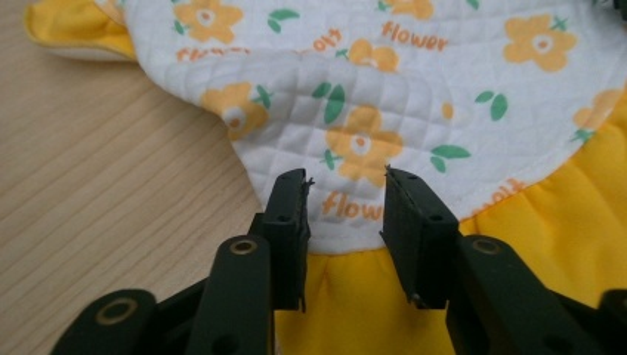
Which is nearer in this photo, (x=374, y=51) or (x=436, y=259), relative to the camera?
(x=436, y=259)

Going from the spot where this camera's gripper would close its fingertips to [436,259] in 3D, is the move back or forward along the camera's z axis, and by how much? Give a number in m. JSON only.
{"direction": "back", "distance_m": 0.040}

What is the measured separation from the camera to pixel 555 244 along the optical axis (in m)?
0.10

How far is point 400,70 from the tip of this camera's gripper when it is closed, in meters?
0.06

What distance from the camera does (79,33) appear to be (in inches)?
5.92

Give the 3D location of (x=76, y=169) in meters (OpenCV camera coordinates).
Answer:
(-0.101, -0.004, 0.135)

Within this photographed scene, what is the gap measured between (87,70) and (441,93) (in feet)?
0.54

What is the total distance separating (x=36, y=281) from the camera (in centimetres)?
11.7

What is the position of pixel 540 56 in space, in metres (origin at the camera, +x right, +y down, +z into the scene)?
(0.098, -0.052, 0.138)

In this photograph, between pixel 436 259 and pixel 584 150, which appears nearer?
pixel 436 259

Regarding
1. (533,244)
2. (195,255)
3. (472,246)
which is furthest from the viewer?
(195,255)

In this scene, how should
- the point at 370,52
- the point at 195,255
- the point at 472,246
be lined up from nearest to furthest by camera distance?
the point at 472,246 < the point at 195,255 < the point at 370,52

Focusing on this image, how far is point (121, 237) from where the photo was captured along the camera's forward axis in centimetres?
12.2

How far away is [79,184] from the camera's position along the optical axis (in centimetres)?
13.2

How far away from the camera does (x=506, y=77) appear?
127 millimetres

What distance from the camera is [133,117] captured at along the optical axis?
0.474 feet

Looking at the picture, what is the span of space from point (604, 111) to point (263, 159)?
0.446ft

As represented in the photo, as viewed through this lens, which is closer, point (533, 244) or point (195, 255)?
point (533, 244)

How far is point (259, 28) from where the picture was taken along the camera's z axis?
14.2 cm

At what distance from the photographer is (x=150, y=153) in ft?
0.45

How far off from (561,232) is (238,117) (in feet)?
0.39

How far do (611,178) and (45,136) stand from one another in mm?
232

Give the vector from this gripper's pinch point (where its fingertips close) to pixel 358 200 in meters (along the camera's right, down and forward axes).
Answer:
(0.004, -0.001, -0.015)

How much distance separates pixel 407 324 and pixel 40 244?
13.7cm

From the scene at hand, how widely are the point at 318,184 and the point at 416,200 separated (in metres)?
0.03

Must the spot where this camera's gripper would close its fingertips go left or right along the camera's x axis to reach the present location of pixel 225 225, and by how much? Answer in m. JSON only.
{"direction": "left", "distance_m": 0.043}

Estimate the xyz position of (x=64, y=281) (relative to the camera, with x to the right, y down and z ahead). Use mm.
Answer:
(-91, 38, 116)
